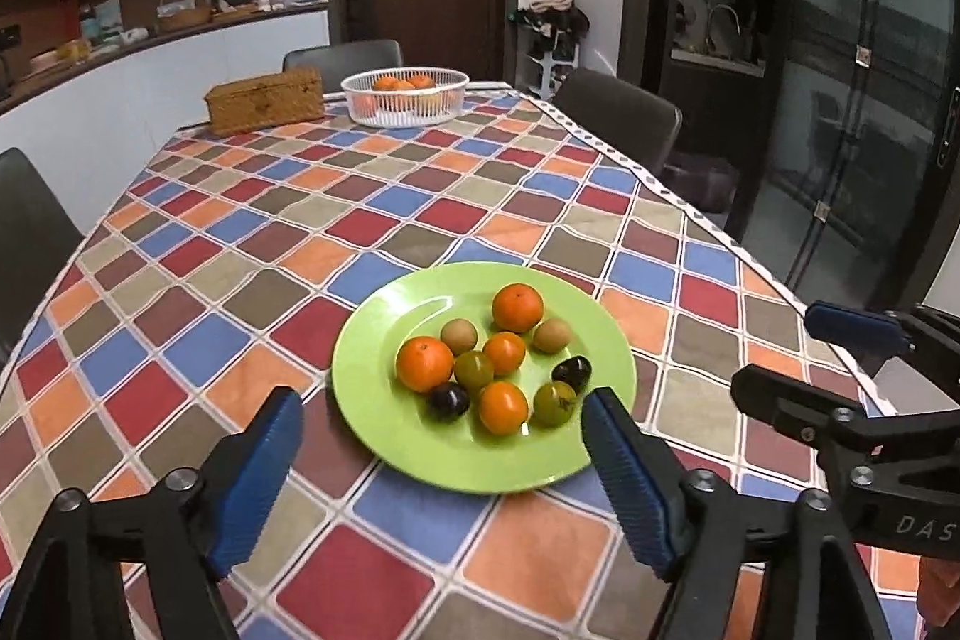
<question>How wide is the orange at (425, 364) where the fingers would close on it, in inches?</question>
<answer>The real width of the orange at (425, 364) is roughly 1.5 in.</answer>
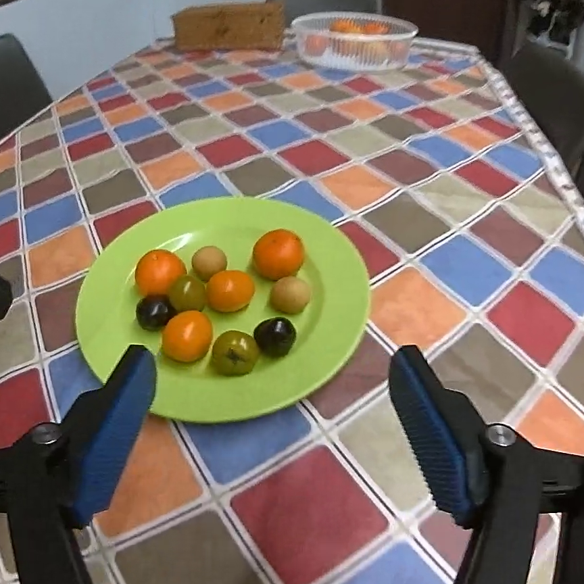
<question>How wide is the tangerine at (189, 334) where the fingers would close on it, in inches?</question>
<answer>The real width of the tangerine at (189, 334) is roughly 1.3 in.</answer>
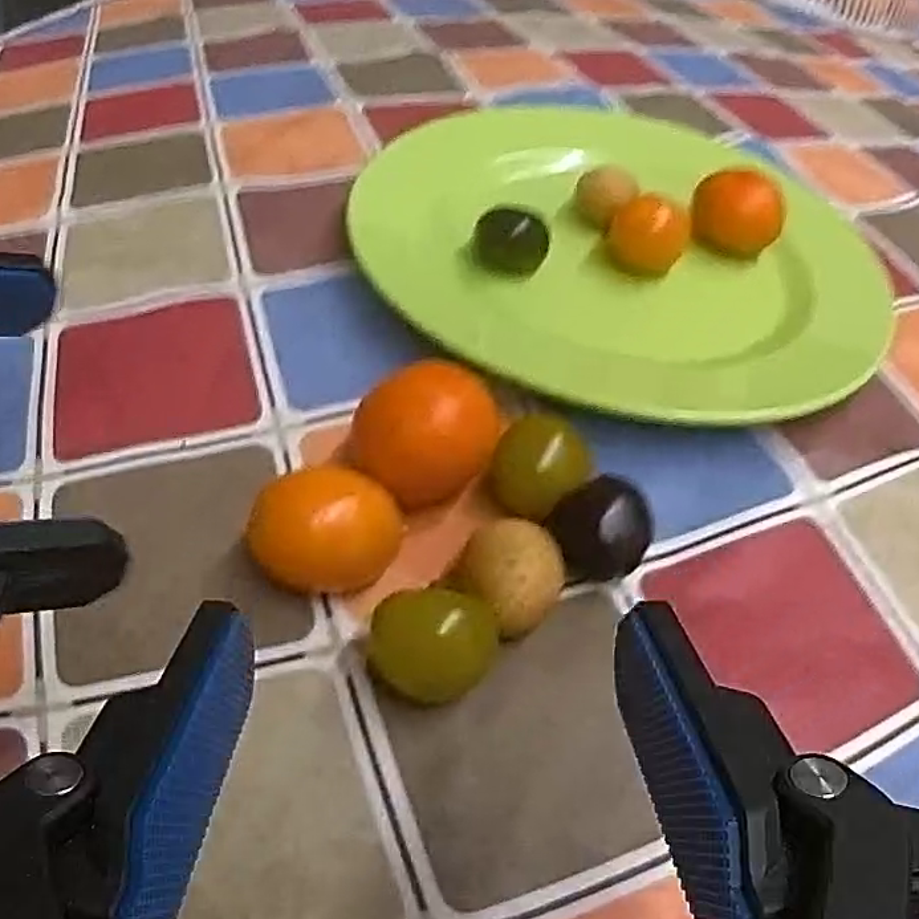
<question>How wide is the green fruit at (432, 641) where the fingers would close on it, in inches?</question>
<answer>The real width of the green fruit at (432, 641) is roughly 1.1 in.</answer>
